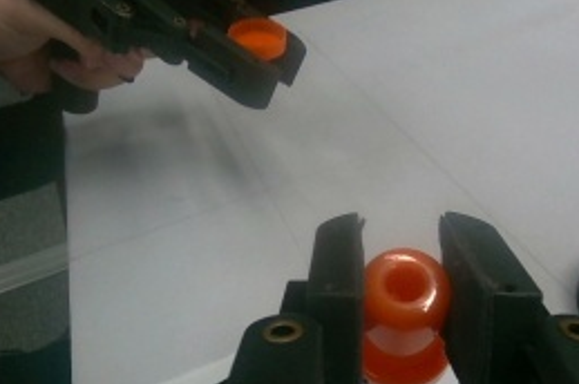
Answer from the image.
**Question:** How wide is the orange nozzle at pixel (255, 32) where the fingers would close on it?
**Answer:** ~2.4 cm

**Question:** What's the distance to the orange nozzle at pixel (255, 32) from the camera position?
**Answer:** ~22.6 cm

